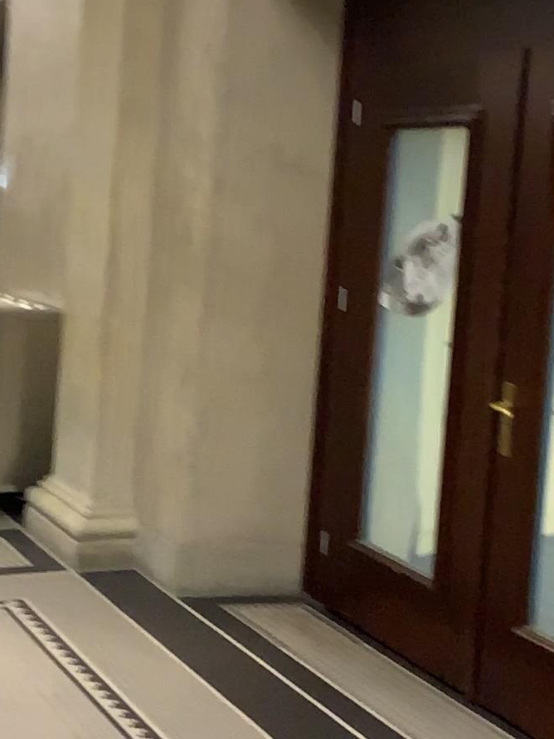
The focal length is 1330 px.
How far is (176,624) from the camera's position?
16.6 ft

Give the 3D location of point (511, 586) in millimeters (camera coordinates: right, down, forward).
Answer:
(772, 711, 4434)

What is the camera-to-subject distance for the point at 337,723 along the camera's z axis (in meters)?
4.22

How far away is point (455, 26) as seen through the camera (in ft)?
15.4

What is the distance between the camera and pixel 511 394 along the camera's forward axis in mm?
4360

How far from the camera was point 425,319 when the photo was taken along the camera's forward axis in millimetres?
4895

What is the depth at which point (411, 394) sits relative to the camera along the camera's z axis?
4.96 meters

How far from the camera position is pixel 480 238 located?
449cm

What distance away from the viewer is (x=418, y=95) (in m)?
4.89

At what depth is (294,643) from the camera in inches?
195
